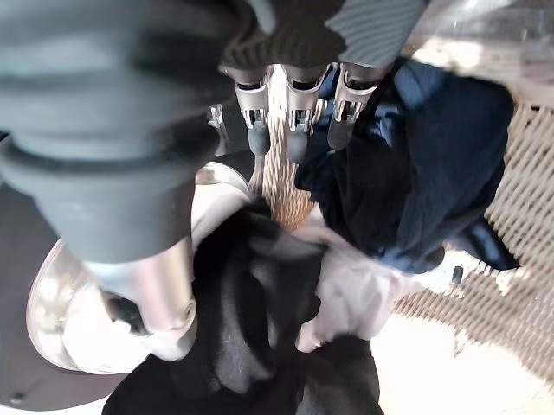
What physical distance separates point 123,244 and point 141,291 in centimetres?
1.8

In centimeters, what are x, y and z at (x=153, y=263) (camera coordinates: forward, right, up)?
(6.9, -2.8, -1.1)

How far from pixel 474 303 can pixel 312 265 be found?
0.760 ft

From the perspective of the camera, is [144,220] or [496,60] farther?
[496,60]

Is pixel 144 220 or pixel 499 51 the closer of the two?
pixel 144 220

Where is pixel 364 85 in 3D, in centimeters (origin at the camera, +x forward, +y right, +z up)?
(11.4, 4.2, 5.6)

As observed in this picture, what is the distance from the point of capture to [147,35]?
0.040 metres

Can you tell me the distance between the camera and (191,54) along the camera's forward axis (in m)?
0.047

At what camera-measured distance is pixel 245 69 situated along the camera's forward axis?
9.1 cm

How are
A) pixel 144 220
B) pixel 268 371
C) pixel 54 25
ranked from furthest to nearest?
pixel 268 371
pixel 144 220
pixel 54 25

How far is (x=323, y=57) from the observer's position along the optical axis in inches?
3.14

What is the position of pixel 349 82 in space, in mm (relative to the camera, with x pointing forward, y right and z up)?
(115, 36, 58)

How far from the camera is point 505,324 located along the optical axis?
0.883 feet

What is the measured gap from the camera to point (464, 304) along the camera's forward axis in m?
0.285

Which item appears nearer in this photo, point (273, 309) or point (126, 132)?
point (126, 132)

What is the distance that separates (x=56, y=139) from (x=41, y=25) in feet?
0.056

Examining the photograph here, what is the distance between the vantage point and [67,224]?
57mm

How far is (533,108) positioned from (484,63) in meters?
0.077

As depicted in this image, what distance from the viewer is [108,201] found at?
2.12 inches

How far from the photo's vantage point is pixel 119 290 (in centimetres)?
7.3

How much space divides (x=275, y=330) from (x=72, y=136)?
0.394ft

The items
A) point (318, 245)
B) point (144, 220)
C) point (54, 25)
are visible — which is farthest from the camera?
point (318, 245)

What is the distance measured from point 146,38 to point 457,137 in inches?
7.05
